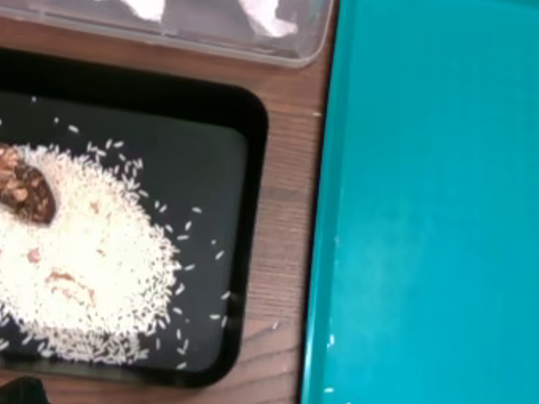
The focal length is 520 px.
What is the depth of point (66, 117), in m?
0.343
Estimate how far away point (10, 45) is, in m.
0.355
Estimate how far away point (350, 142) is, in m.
0.374
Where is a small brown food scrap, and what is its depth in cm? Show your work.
Location: (2, 174)
Endpoints: (0, 201), (26, 164)
Span in pixels = √((26 − 0)² + (201 − 164)²) = 45 px
Real span ≈ 2.6 cm
Depth = focal length × real span ÷ span in pixels = 520 × 2.6 ÷ 45 = 30.0 cm
